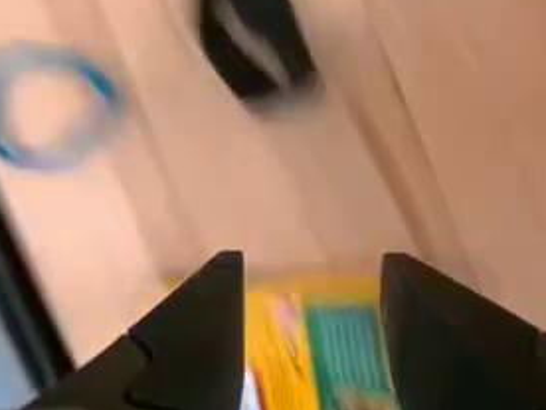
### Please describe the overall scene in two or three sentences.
The blurry photo shows a light wood-toned surface seen from above, with two dark gripper fingers at the lower edge. A yellow item with a green panel lies between and beyond the fingers, while a blue and whitish ring and a black object lie farther up. A dark strip runs along the left edge.

### Estimate the true distance between the point seen at (254, 32) and pixel (473, 282).
11.1 centimetres

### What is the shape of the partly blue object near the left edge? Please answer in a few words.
A round ring

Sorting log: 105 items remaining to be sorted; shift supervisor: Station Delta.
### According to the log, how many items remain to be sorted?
According to the log, 105 items remain to be sorted.

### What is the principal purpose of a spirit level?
A spirit level is used to determine whether a surface is horizontal or vertical.

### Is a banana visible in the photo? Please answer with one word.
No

### Report the depth value at the point seen at (254, 32).
21.8 centimetres

